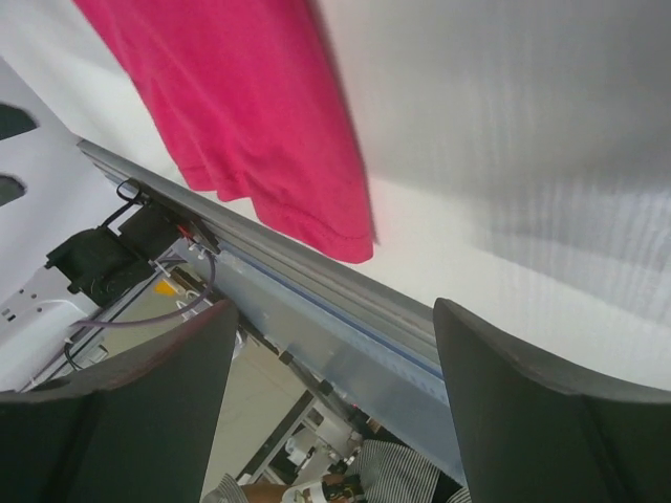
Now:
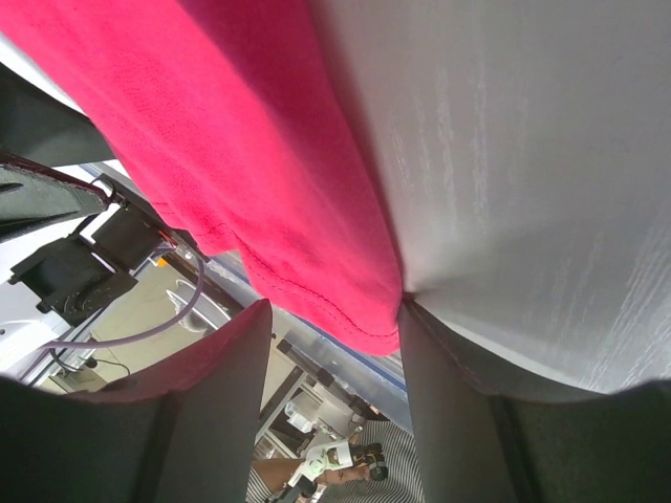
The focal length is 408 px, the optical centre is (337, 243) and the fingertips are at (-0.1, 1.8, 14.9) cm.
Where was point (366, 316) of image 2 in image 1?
[341, 218]
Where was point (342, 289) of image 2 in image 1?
[323, 200]
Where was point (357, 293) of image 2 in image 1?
[334, 198]
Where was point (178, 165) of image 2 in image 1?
[208, 108]
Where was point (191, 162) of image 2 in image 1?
[217, 103]
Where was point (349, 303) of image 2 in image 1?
[328, 210]
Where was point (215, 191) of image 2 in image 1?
[234, 132]
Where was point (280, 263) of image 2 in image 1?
[279, 190]
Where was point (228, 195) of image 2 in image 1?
[243, 134]
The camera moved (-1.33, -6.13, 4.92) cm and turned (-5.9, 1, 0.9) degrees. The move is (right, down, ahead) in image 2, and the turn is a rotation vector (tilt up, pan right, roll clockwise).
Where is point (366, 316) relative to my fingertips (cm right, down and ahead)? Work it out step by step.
In image 1: (341, 218)
Lens distortion: small
Corrected for the turn = (341, 218) rotated by (5.9, -1, -0.9) degrees = (333, 175)
Parallax in y = 175 - 316 = -141 px
Pixels from centre = 175 - 243 = -68 px
Depth = (focal length * move down - pixels from centre * move ahead) / parallax = (408 * (-6.13) - (-68) * 4.92) / (-141) = (-2501.04 - (-334.56)) / (-141) = -2166.48 / (-141) = 15.4 cm
Right of the camera = (x - centre x) * depth / focal length = (366 - 337) * 15.4 / 408 = 1.1 cm
Down from the camera = (y - centre y) * depth / focal length = (316 - 243) * 15.4 / 408 = 2.8 cm
From the fingertips = (right, down, depth) - fingertips = (1.1, 2.8, 15.4) - (-0.1, 1.8, 14.9) = (1.2, 1.0, 0.5) cm
Between the fingers? yes
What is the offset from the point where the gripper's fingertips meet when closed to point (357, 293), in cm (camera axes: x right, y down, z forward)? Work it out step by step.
In image 1: (334, 198)
Lens distortion: small
Corrected for the turn = (334, 198) rotated by (5.9, -1, -0.9) degrees = (326, 155)
Parallax in y = 155 - 293 = -138 px
Pixels from centre = 155 - 243 = -88 px
Depth = (focal length * move down - pixels from centre * move ahead) / parallax = (408 * (-6.13) - (-88) * 4.92) / (-138) = (-2501.04 - (-432.96)) / (-138) = -2068.08 / (-138) = 15.0 cm
Right of the camera = (x - centre x) * depth / focal length = (357 - 337) * 15.0 / 408 = 0.7 cm
Down from the camera = (y - centre y) * depth / focal length = (293 - 243) * 15.0 / 408 = 1.8 cm
From the fingertips = (right, down, depth) - fingertips = (0.7, 1.8, 15.0) - (-0.1, 1.8, 14.9) = (0.8, 0.0, 0.1) cm
Between the fingers? yes
